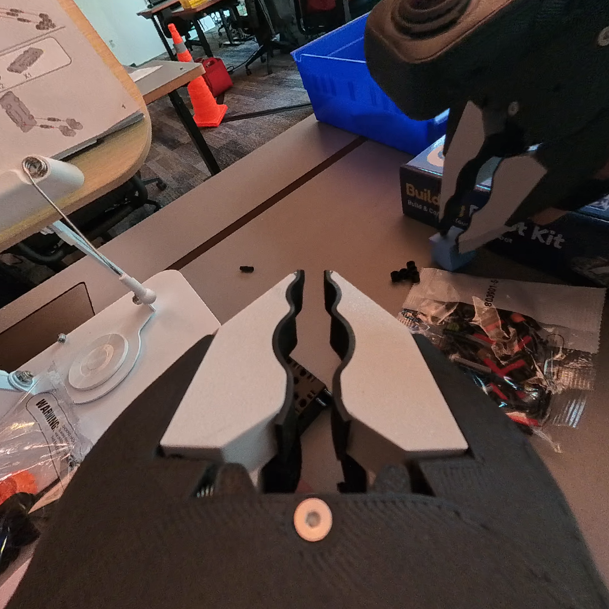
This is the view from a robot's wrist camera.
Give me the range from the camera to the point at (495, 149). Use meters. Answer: about 0.188 m
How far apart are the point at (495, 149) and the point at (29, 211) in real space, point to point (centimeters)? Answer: about 28.1 cm
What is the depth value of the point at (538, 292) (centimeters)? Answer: about 22.2 cm
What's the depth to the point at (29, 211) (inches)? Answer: about 7.2 in
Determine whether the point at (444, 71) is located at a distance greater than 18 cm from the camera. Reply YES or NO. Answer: NO
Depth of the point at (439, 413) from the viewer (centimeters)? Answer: about 6.9 cm
